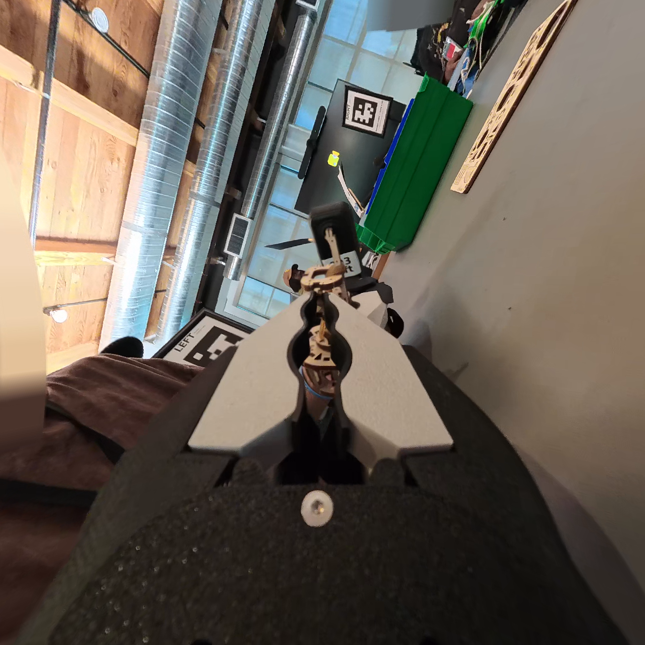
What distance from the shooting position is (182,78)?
8.085 feet

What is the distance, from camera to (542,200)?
0.163 meters

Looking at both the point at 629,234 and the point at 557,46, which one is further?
the point at 557,46

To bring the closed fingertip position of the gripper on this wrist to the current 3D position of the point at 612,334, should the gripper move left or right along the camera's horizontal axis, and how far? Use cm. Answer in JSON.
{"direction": "right", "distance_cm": 9.9}

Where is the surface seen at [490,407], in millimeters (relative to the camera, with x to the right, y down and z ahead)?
(83, 42, 134)

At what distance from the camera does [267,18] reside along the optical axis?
3066 millimetres

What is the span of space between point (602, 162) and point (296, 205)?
13.590 feet

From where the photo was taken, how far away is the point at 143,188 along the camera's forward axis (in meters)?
2.579

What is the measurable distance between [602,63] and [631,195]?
0.401 feet

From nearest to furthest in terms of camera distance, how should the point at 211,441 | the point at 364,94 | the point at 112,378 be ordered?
1. the point at 211,441
2. the point at 112,378
3. the point at 364,94

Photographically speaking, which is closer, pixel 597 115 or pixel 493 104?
pixel 597 115

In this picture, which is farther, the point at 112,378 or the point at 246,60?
the point at 246,60

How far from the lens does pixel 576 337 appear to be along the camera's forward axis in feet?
0.341

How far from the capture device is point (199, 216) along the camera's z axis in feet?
11.075

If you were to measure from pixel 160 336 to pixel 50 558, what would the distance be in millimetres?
4031

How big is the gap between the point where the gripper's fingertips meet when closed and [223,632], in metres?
0.129

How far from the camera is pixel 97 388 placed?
0.381 meters

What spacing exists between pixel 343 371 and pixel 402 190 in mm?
514

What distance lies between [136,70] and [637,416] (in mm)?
4092

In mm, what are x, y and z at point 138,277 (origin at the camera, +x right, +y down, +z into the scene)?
(-1946, -478, 2862)

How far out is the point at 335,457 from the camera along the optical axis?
0.519ft

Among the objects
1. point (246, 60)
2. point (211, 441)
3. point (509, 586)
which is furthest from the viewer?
point (246, 60)

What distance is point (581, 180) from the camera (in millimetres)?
136

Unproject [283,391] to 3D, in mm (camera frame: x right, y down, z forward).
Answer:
(-11, 20, 78)

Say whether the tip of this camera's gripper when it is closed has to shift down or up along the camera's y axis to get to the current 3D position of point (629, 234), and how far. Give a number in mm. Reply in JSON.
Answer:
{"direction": "up", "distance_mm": 17}

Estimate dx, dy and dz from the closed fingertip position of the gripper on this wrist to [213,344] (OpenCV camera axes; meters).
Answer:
(-0.325, 0.080, 0.656)
